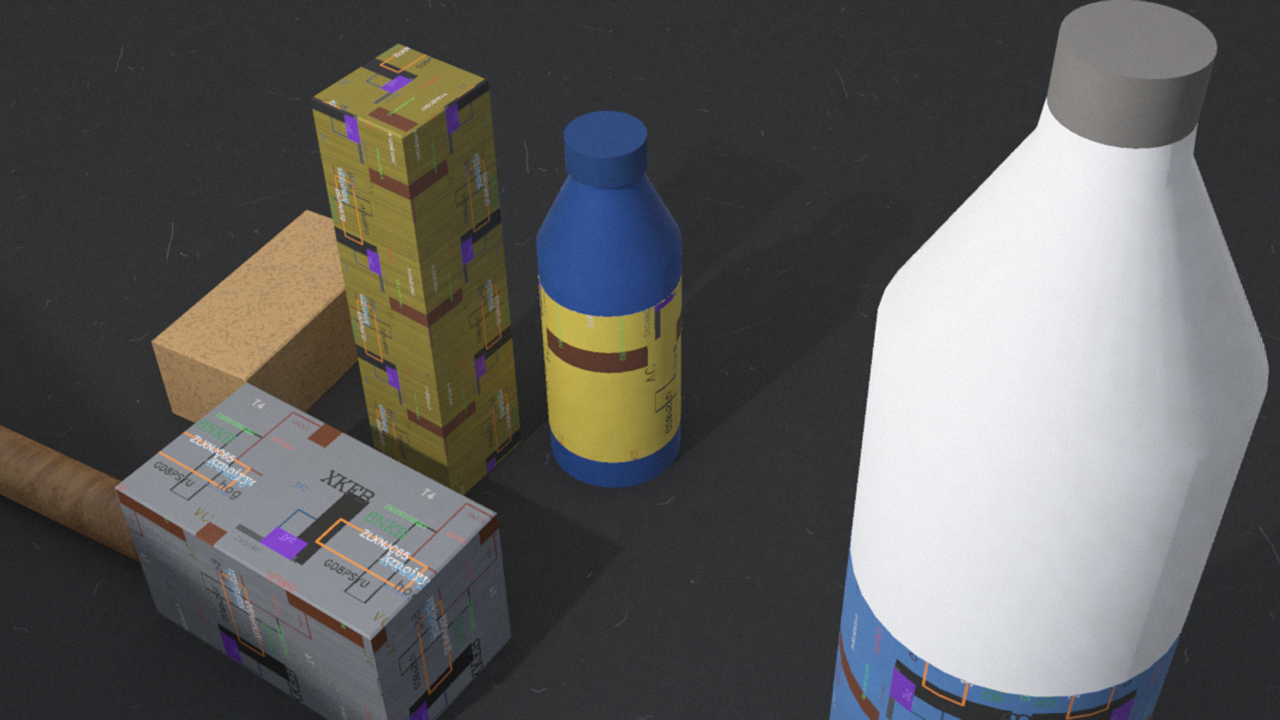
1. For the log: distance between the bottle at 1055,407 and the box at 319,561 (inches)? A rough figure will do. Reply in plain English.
distance from the bottle at 1055,407 to the box at 319,561 is roughly 11 inches
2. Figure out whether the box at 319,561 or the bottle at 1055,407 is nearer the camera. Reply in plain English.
In the comparison between the bottle at 1055,407 and the box at 319,561, the closer to the camera is the bottle.
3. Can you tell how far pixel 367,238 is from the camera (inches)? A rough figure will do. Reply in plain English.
In this image, the depth of pixel 367,238 is roughly 22 inches.
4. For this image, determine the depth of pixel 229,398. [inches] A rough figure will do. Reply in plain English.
The picture puts pixel 229,398 at a depth of 23 inches.
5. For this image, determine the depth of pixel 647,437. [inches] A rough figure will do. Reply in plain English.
Pixel 647,437 appears at a camera distance of 25 inches.
